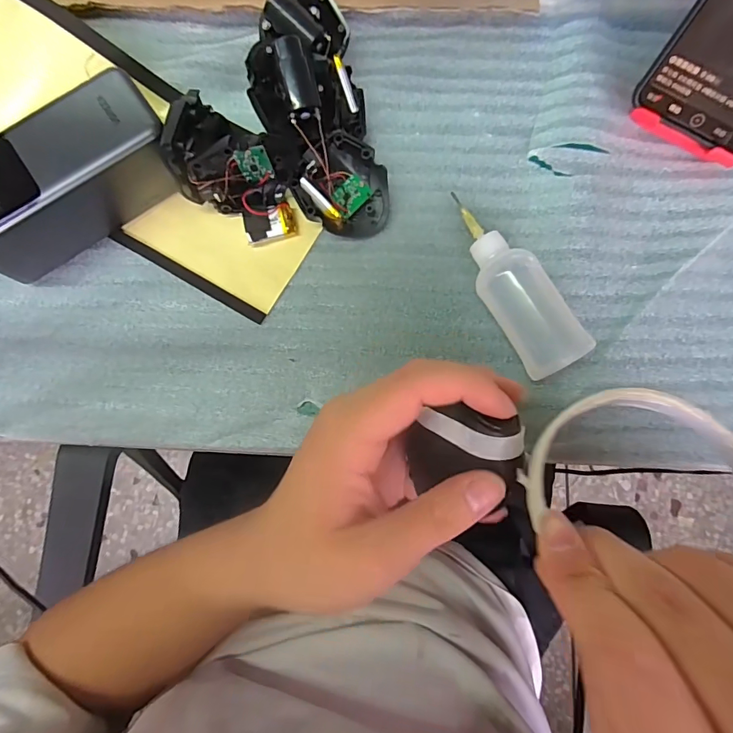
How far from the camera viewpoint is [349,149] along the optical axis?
0.263m

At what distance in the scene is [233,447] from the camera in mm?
257

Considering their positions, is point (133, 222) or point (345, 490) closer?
point (345, 490)

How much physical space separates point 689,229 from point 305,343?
0.796ft

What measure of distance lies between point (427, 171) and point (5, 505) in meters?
1.272

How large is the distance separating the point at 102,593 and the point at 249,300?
18.8cm

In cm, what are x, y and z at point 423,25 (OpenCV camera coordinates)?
(3.9, -23.7, 29.8)

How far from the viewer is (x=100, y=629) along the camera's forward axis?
235 mm

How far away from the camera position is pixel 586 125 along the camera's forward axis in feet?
0.889

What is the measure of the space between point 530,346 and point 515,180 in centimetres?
11.2

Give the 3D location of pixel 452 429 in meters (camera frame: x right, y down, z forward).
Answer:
(0.035, 0.025, 0.175)

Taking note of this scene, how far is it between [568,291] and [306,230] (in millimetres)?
167

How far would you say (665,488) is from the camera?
0.965 meters

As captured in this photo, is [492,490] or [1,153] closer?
[492,490]

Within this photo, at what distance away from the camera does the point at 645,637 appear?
11.4 cm

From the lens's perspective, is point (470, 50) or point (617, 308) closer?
point (617, 308)

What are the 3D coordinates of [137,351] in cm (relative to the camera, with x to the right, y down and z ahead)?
(-14.1, -0.9, 26.5)

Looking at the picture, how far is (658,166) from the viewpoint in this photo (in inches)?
10.76

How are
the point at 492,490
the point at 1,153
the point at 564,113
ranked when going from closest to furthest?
the point at 492,490 → the point at 1,153 → the point at 564,113

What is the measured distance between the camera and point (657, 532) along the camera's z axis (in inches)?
37.65

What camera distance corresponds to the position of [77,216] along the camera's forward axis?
256 millimetres

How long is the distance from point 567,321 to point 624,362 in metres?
0.052

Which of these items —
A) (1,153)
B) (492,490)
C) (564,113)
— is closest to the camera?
(492,490)
